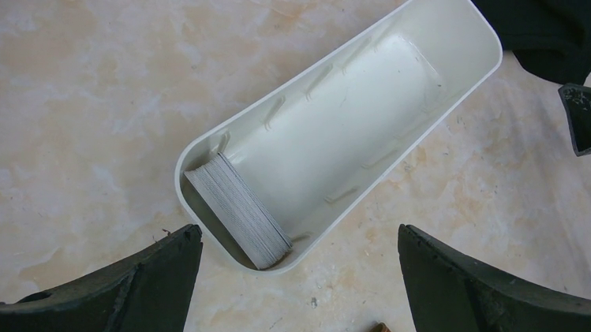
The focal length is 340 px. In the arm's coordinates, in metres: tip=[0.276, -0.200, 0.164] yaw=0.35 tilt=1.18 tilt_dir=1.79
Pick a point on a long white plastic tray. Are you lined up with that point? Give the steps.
Long white plastic tray: pixel (312, 145)
Going straight down, the gripper lands at: (256, 254)
Offset right in the picture ≈ 0.060 m
Offset up in the picture ≈ 0.110 m
Picture right, in the arm's axes = (cos(yaw), sin(yaw)) = (cos(0.35), sin(0.35)) = (0.939, 0.343)
Picture up, in the arm's axes = (-sin(yaw), cos(yaw)) = (-0.343, 0.939)
Move = offset right × picture right + offset up × picture up = 0.060 × (0.939, 0.343) + 0.110 × (-0.343, 0.939) = (0.019, 0.124) m
Goal = tip + move = (0.276, -0.200) + (0.019, 0.124) = (0.295, -0.076) m
Distance to move = √(0.019² + 0.124²) = 0.125 m
Lined up (within 0.02 m)? 0.125 ≥ 0.02, so no
